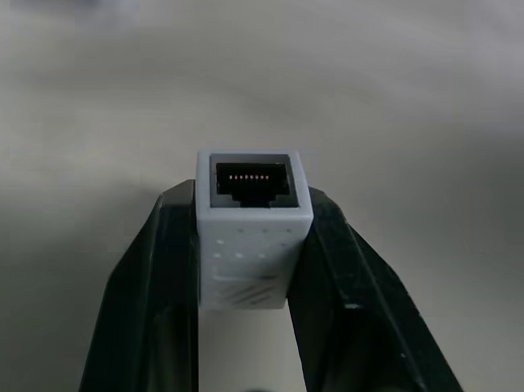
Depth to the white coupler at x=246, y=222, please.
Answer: 69 millimeters.
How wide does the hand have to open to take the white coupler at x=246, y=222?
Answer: 20 millimeters.
